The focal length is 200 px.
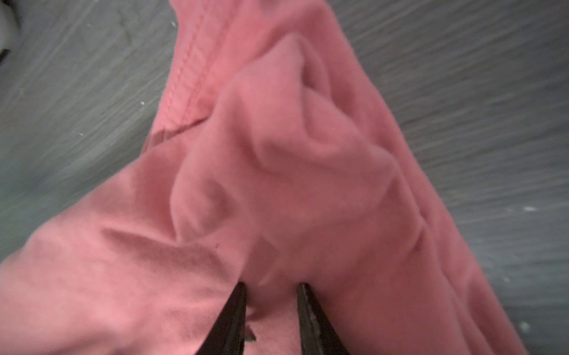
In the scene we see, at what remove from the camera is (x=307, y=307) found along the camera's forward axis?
7.5 centimetres

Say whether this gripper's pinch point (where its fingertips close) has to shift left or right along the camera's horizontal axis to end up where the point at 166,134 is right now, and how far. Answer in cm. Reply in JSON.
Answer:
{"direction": "left", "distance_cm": 5.4}

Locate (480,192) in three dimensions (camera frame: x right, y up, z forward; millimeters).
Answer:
(71, -4, 68)

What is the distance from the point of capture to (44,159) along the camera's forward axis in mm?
163

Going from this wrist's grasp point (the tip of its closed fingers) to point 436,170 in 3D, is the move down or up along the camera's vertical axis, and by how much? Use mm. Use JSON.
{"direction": "up", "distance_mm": 53}

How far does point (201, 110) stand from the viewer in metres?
0.087

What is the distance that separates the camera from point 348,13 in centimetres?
7.1

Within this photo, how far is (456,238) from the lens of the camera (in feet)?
0.236

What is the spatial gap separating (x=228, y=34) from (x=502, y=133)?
0.096 meters

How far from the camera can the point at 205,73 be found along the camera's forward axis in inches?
3.20

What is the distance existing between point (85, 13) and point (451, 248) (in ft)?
0.713

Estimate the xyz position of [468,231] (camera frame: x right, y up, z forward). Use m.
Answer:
(0.070, -0.018, 0.071)

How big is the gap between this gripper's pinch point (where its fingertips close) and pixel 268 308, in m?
0.009

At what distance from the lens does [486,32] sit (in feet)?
0.199

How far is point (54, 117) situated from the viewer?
0.148 m

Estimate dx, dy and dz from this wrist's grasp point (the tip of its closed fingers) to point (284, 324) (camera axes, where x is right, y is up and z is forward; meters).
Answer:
(0.006, -0.015, 0.001)

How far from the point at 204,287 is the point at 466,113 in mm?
130

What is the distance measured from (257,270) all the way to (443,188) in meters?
0.081

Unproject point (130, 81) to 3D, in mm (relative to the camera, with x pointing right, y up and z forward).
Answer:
(-82, 53, 114)

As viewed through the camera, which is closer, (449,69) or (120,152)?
(449,69)

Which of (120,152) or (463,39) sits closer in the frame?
(463,39)

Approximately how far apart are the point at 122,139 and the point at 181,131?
58 millimetres

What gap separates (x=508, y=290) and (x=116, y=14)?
0.700ft

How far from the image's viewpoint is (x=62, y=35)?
12.9 centimetres
